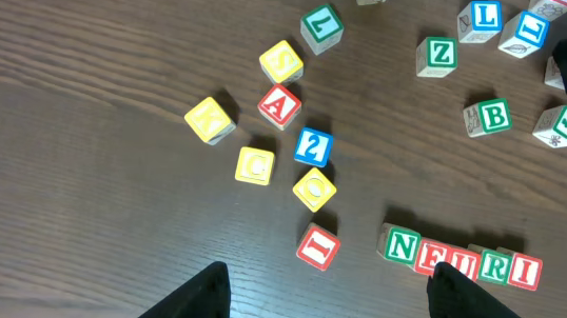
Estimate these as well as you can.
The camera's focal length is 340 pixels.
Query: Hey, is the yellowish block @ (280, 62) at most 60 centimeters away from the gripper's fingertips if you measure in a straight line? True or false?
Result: True.
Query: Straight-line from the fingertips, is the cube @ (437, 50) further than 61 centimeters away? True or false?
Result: False.
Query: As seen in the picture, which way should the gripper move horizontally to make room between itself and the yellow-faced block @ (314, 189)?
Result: right
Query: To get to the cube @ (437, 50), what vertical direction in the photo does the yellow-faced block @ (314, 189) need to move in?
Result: up
